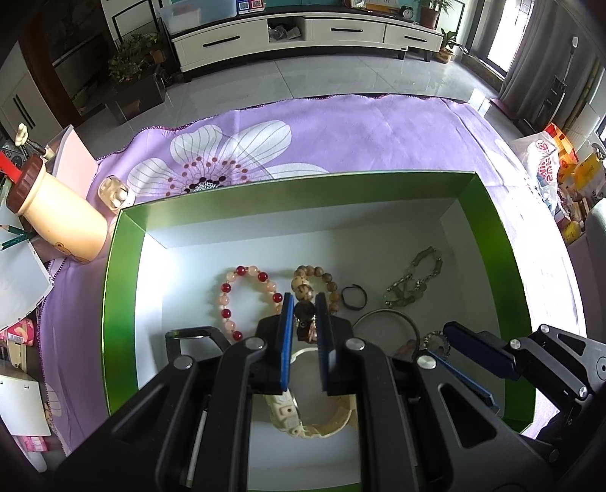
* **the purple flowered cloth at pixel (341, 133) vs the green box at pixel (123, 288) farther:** The purple flowered cloth.
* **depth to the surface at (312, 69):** 1187 millimeters.
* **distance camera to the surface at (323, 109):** 283 millimeters.
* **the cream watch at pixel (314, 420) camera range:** 134 millimeters.
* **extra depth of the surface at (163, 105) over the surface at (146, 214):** 949 millimeters.
